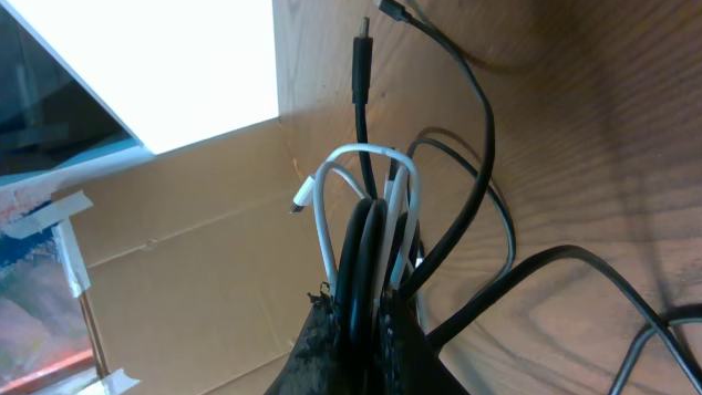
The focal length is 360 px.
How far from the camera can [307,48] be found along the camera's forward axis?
21.00 inches

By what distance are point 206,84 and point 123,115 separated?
0.639 ft

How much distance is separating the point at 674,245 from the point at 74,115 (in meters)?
1.069

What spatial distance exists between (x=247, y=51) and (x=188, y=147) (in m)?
0.383

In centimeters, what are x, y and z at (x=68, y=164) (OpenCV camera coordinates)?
(-72.7, -8.5, 90.9)

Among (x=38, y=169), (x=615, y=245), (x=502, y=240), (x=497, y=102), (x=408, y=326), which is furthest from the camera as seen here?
(x=38, y=169)

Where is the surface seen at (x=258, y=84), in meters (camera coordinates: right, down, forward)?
(-0.222, -0.272, 0.859)

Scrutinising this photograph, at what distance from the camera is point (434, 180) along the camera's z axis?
1.046ft

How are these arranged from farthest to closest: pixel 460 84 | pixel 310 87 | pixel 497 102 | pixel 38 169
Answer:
pixel 38 169 → pixel 310 87 → pixel 460 84 → pixel 497 102

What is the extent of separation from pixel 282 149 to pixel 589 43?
0.929m

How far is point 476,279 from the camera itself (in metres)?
0.314

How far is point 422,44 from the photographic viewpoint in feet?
0.857

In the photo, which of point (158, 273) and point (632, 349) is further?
point (158, 273)

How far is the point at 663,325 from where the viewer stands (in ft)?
0.544

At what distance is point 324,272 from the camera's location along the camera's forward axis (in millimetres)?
956

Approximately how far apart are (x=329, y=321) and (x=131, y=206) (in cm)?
101.7

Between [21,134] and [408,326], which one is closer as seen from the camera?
[408,326]

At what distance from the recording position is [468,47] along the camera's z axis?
21.7 cm

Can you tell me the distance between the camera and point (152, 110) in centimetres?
80.2

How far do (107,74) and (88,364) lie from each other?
25.84 inches

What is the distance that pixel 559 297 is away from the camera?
0.736 feet

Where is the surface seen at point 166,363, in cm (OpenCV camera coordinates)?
(-43.8, 39.5, 84.6)

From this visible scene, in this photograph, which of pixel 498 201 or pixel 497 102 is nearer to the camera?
pixel 497 102
